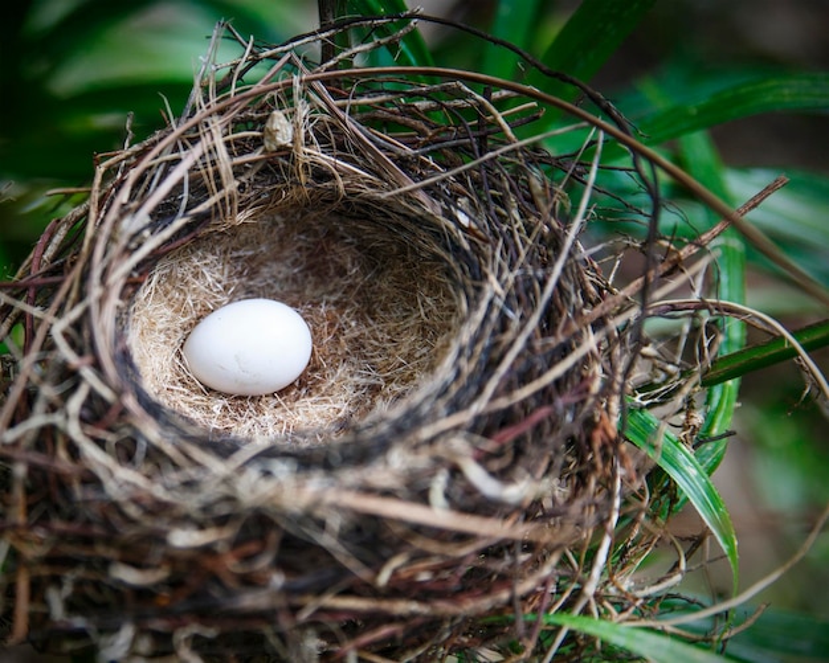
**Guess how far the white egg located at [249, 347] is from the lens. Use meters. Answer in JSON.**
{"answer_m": 0.229}

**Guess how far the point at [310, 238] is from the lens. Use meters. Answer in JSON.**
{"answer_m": 0.249}

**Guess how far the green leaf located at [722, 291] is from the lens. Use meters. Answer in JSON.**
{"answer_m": 0.242}

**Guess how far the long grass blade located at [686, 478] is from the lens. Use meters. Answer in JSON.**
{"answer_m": 0.209}

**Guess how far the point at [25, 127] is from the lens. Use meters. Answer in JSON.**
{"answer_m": 0.272}

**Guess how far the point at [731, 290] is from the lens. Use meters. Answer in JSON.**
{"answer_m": 0.242}

